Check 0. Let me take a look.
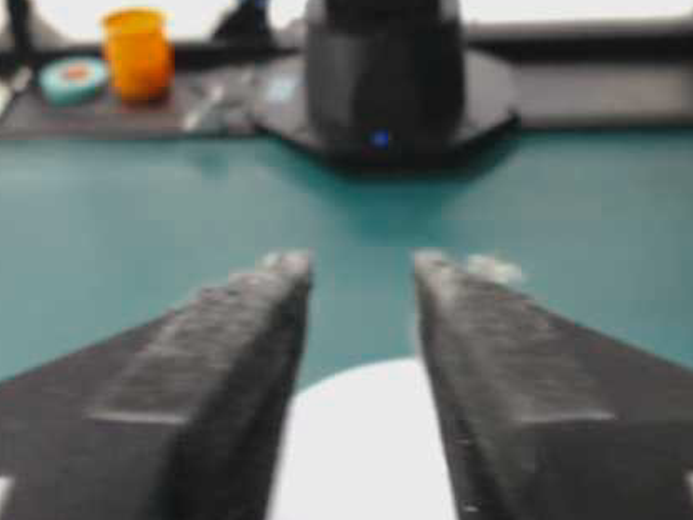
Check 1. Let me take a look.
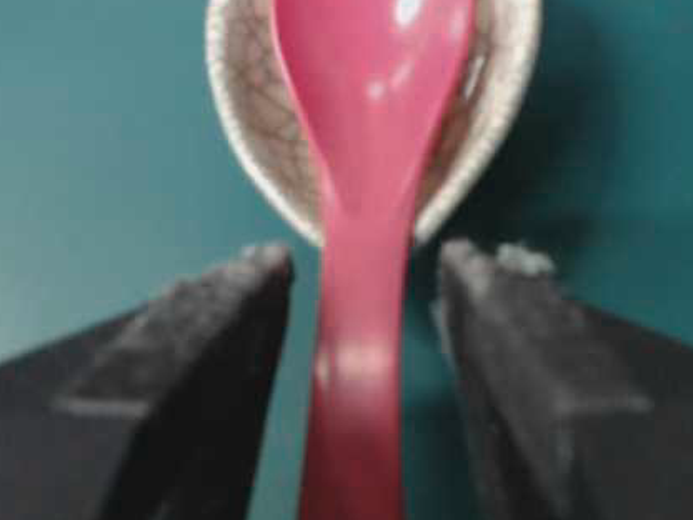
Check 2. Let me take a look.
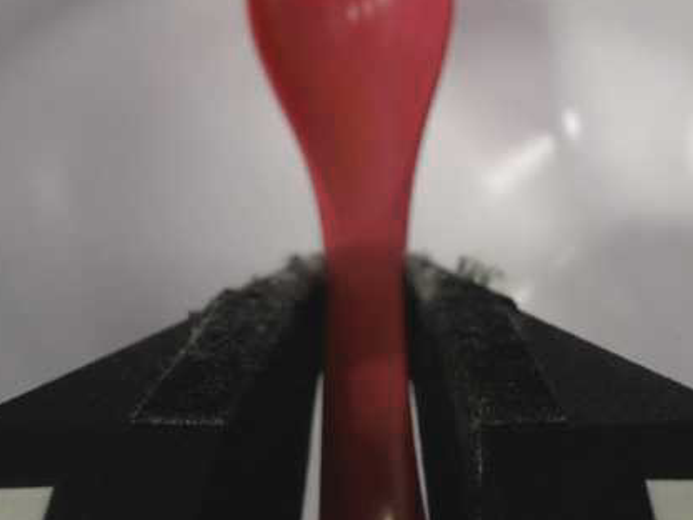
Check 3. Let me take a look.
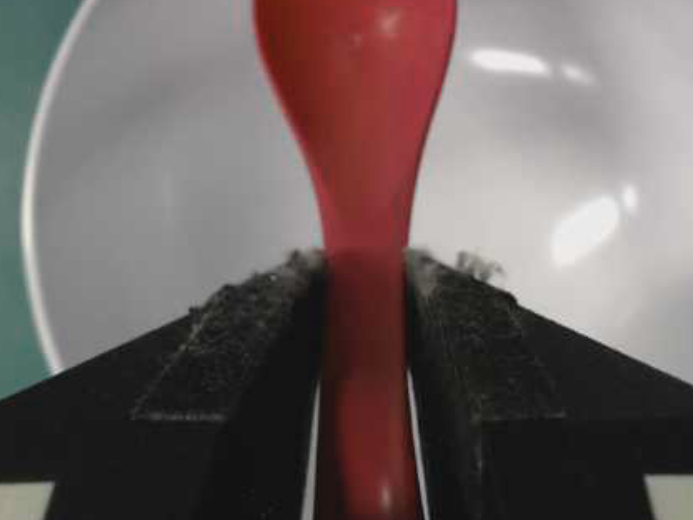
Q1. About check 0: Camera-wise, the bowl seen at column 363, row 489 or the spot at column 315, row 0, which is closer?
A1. the bowl seen at column 363, row 489

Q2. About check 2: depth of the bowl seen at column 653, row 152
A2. 210mm

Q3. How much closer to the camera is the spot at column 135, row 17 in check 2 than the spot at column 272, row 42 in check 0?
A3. 808mm

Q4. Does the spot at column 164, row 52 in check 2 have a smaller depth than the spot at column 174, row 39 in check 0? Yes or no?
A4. yes

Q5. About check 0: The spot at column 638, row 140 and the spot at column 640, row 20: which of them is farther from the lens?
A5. the spot at column 640, row 20

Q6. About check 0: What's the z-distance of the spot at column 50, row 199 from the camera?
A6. 786mm

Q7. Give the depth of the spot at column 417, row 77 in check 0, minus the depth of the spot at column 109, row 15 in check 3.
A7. 593mm

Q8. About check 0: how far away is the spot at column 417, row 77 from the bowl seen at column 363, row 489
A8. 399mm

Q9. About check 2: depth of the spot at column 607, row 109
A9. 216mm

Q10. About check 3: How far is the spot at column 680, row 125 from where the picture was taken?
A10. 228mm

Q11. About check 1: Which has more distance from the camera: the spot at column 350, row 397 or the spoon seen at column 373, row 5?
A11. the spoon seen at column 373, row 5

